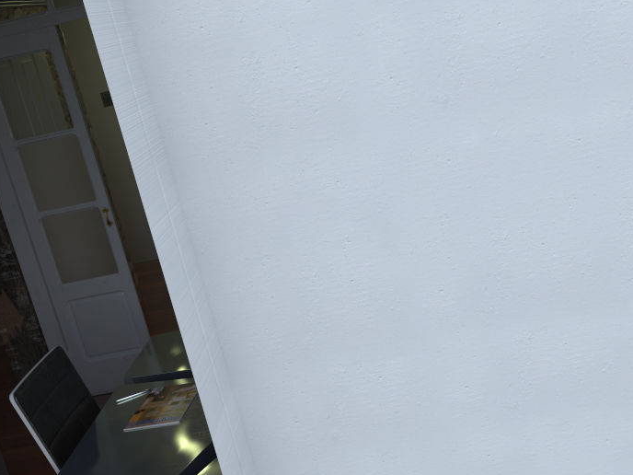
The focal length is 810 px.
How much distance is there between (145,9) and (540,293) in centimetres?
96

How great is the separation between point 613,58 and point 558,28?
12 cm

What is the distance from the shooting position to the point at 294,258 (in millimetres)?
1672

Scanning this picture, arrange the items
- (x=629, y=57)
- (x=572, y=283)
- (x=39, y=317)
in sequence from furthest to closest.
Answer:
(x=39, y=317)
(x=572, y=283)
(x=629, y=57)

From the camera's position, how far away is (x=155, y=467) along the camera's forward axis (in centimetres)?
275

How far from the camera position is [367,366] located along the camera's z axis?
173 cm

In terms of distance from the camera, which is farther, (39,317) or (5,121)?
(39,317)

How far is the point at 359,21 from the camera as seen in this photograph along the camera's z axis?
1.52 m

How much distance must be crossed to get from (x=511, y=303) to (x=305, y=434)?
0.53m

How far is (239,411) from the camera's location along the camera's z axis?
1.79 metres

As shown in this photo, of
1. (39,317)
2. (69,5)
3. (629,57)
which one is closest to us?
(629,57)

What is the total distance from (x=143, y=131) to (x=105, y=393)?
3887 mm

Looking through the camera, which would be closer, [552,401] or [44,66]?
[552,401]

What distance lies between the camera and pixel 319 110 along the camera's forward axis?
158 centimetres

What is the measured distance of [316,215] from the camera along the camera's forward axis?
5.39 feet

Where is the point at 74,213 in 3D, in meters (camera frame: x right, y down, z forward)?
(-1.39, -0.14, 4.78)

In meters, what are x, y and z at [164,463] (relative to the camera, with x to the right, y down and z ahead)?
(-0.50, 0.75, 2.76)

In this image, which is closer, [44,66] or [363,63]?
[363,63]

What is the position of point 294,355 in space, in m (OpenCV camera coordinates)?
(-0.04, 0.25, 1.74)

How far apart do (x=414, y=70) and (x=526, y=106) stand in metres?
0.23

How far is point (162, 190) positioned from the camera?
5.13 feet

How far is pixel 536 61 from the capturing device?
1.51 metres

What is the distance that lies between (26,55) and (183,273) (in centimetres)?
340
